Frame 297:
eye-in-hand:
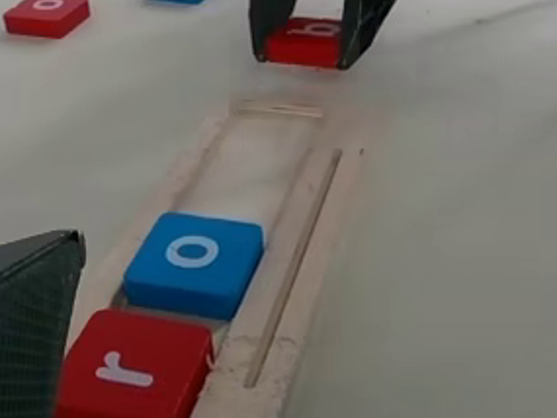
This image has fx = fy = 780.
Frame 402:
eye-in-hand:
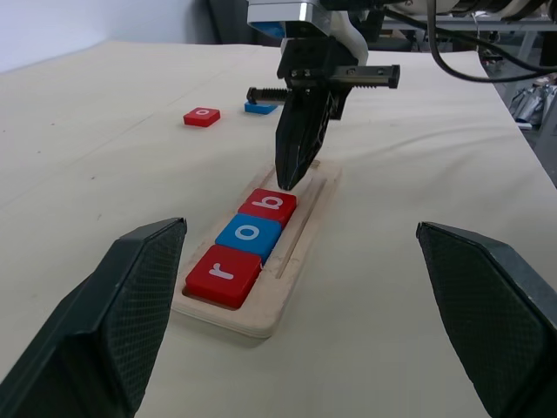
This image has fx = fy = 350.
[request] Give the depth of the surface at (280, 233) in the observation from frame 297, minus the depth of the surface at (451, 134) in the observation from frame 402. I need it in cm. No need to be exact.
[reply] -11 centimeters
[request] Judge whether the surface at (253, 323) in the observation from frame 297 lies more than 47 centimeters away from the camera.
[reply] no
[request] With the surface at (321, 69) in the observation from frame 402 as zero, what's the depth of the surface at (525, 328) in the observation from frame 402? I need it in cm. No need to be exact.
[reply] -17 centimeters
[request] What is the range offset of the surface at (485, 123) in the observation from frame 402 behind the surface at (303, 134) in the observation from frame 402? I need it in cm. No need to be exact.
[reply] 13 centimeters
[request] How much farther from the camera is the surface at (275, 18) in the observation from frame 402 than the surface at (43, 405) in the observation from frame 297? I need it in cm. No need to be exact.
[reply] 12 centimeters
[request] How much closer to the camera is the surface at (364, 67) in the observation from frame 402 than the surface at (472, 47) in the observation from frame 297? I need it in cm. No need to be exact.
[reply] 12 centimeters
